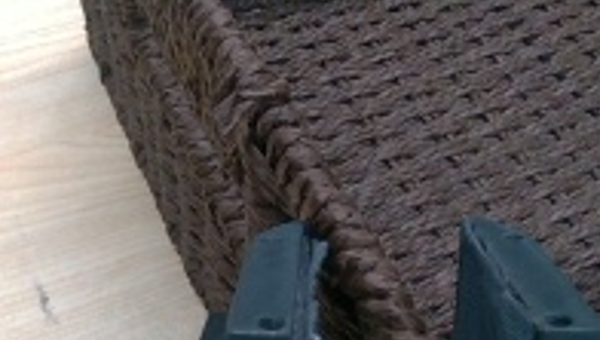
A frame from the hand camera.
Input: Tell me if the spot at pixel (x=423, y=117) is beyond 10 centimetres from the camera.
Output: yes
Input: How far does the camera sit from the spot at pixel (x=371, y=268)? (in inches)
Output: It's 3.8 inches away.
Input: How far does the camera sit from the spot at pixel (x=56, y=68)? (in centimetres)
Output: Roughly 28.7 centimetres.
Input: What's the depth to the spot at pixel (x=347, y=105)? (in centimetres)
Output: It's about 26.8 centimetres away.
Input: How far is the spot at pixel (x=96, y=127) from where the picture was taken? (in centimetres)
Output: Somewhere near 26.9 centimetres.
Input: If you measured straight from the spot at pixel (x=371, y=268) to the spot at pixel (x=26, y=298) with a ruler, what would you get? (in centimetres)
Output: My estimate is 16.1 centimetres.
